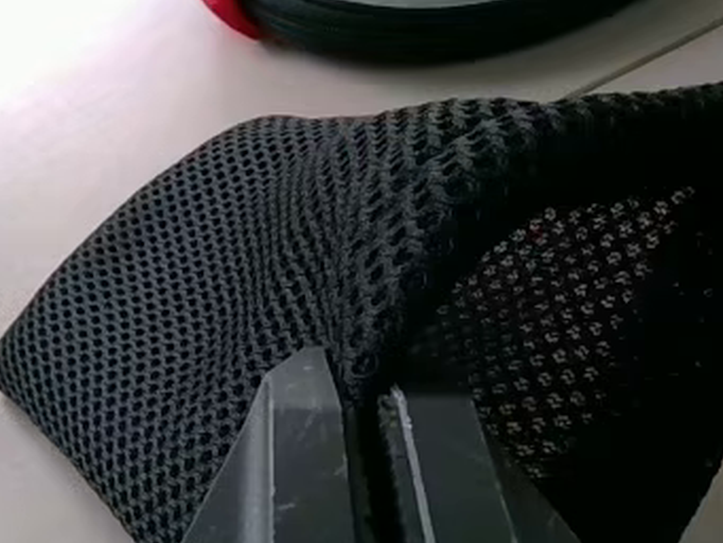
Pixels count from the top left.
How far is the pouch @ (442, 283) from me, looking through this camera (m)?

It's about 0.085 m away.

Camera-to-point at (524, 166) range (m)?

Maybe 0.091 m.

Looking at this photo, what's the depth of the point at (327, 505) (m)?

Close to 0.062 m.

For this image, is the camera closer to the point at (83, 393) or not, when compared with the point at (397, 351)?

no

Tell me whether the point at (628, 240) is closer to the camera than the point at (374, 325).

no

